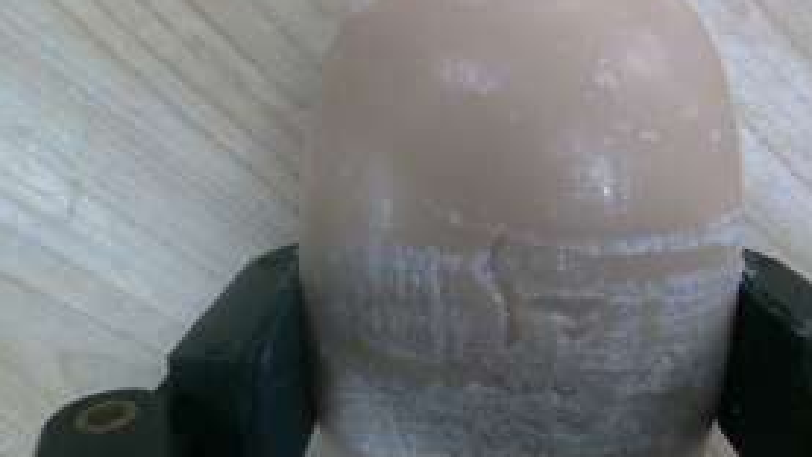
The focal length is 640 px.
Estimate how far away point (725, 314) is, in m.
0.078
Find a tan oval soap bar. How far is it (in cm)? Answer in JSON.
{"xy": [520, 256], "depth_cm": 6.5}
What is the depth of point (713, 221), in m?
0.071
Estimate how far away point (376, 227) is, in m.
0.066
